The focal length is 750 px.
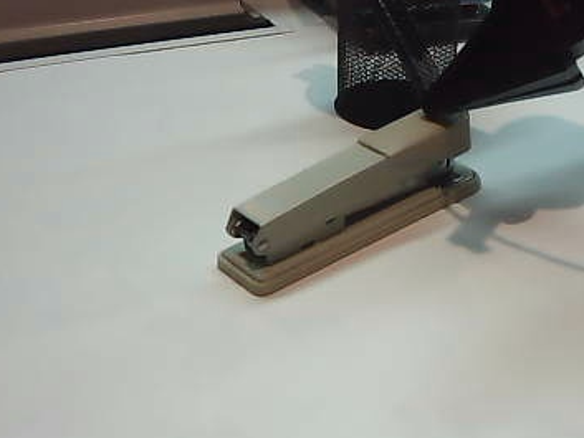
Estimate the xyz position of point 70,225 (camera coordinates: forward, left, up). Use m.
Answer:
(0.417, 0.115, -0.004)

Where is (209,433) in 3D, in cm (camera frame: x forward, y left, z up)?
(28.4, 3.1, -8.1)

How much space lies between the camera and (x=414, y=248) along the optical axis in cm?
38.0

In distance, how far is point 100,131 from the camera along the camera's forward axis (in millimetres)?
515

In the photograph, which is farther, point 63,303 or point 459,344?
point 63,303

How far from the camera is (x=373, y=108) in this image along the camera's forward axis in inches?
19.90

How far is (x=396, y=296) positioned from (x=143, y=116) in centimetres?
25.9

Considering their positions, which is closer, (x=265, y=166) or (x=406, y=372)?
(x=406, y=372)

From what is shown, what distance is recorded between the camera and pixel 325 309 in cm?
34.2

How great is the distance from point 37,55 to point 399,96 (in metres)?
0.310

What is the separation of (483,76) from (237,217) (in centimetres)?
13.9

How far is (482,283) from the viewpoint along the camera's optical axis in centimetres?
35.2

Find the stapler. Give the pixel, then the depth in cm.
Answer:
(348, 197), 37.5 cm

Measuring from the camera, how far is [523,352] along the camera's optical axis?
0.307m

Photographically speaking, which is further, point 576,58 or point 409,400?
point 576,58

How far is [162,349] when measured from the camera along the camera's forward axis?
12.85 inches

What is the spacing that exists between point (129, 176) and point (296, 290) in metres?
0.154

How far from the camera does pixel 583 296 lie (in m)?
0.338
